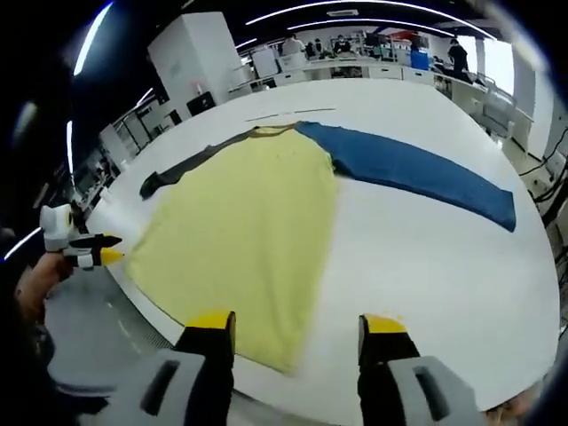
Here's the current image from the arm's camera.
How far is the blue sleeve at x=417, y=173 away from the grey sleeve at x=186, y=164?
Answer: Just about 516 mm.
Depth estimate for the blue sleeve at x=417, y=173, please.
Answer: 212 mm, roughly.
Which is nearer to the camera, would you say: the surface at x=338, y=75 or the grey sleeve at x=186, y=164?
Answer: The grey sleeve at x=186, y=164.
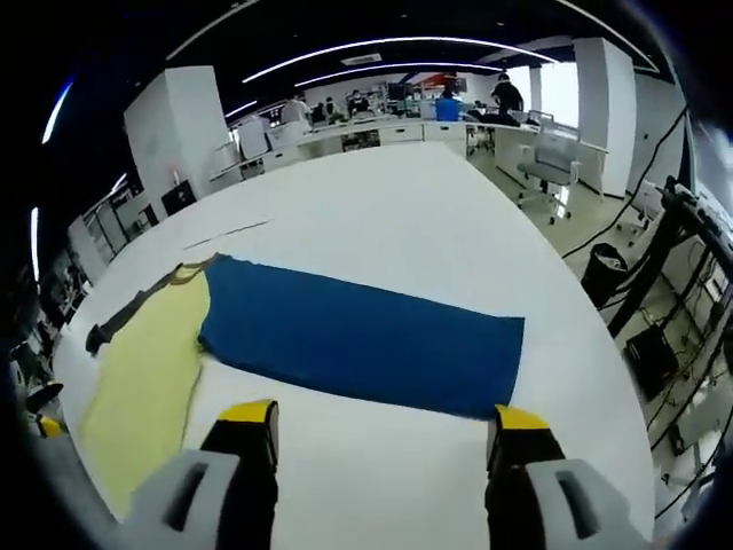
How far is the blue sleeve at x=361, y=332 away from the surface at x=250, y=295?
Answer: Just about 162 mm.
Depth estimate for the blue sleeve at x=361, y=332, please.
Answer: 207 mm, roughly.
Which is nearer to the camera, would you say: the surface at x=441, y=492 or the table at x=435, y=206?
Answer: The surface at x=441, y=492.
